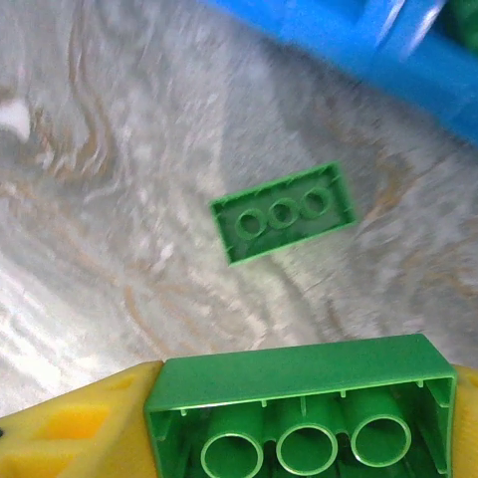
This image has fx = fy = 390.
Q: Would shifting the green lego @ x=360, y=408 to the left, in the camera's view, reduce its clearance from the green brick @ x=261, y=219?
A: Yes
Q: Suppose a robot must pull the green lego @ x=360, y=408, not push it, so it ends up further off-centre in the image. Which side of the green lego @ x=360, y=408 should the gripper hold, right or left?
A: Right
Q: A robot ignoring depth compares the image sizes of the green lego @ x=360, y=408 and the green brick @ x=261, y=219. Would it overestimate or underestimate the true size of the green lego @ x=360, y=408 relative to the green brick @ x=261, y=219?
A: Overestimate
